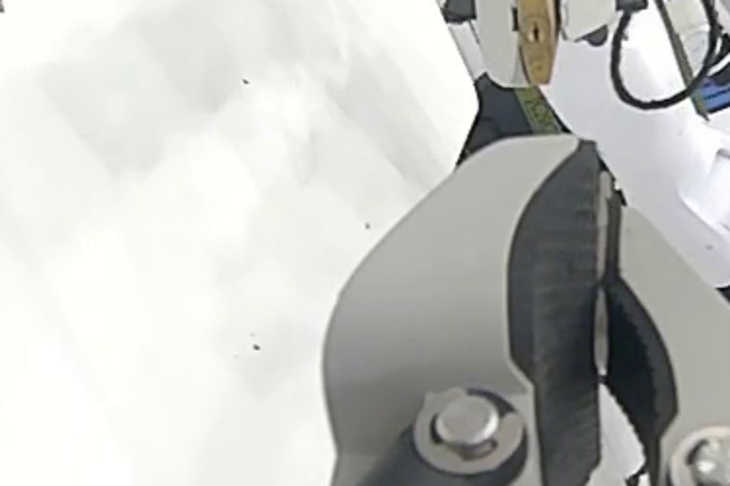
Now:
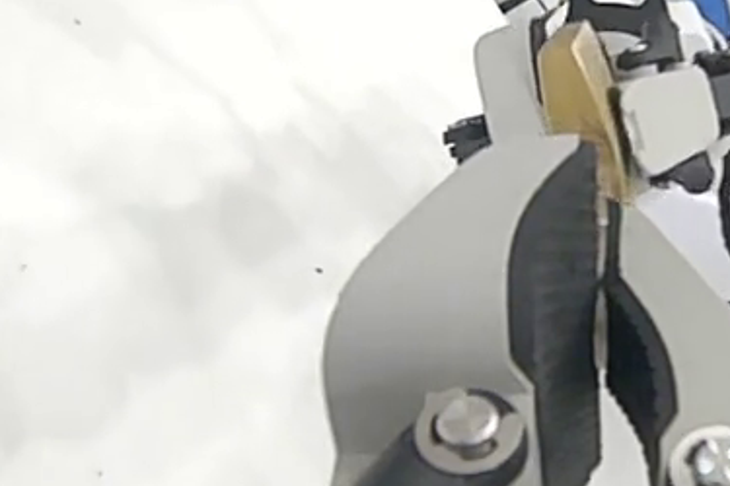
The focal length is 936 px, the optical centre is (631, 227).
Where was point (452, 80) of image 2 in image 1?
[366, 7]
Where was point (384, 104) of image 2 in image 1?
[306, 5]
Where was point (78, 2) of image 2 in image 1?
out of view
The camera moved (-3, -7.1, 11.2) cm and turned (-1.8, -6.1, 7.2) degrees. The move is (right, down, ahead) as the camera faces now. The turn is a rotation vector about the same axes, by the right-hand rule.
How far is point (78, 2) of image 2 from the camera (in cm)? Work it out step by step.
In image 1: out of view, so can't triangulate
Estimated depth ≈ 30.7 cm
